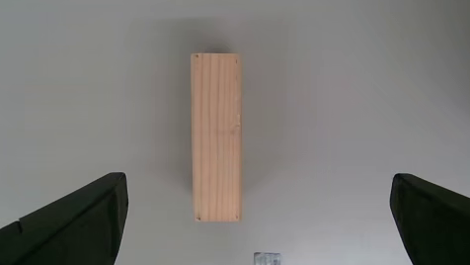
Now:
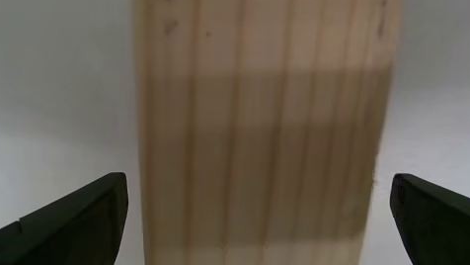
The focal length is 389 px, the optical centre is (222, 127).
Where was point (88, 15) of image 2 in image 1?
[164, 74]
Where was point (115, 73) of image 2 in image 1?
[172, 94]
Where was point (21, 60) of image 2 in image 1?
[140, 90]
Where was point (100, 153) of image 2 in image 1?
[165, 124]
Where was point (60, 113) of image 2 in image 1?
[152, 109]
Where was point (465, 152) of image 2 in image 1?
[301, 118]
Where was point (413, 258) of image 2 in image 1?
on the gripper
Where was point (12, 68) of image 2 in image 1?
[136, 93]
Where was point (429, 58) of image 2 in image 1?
[280, 84]
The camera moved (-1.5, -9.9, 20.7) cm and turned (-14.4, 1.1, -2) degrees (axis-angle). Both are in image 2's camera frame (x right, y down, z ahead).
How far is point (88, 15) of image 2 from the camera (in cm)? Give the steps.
Match in image 1: (164, 74)
Lens distortion: small
With the camera's turn undone = (164, 74) rotated by (14.4, -1.1, 2) degrees = (156, -34)
Shift in x = 156 − 88 = 68 px
Pixels from centre = 156 − 222 = -66 px
Depth = (focal length × move right − pixels from centre × move ahead) / shift = (389 × (-1.5) − (-66) × 20.7) / 68 = (-583.5 − (-1366.2)) / 68 = 782.7 / 68 = 11.5 cm
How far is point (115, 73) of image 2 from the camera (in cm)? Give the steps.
Match in image 1: (172, 94)
Lens distortion: small
With the camera's turn undone = (172, 94) rotated by (14.4, -1.1, 2) degrees = (164, -11)
Shift in y = -11 − 73 = -84 px
Pixels from centre = -11 − 127 = -138 px
Depth = (focal length × move down − pixels from centre × move ahead) / shift = (389 × (-9.9) − (-138) × 20.7) / (-84) = (-3851.1 − (-2856.6)) / (-84) = -994.5 / (-84) = 11.8 cm
